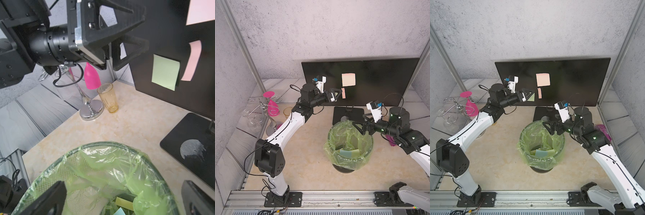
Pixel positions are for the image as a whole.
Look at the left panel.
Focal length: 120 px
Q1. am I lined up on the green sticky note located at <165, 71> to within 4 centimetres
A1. no

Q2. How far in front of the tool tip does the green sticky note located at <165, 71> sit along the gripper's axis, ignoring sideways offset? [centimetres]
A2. 25.8

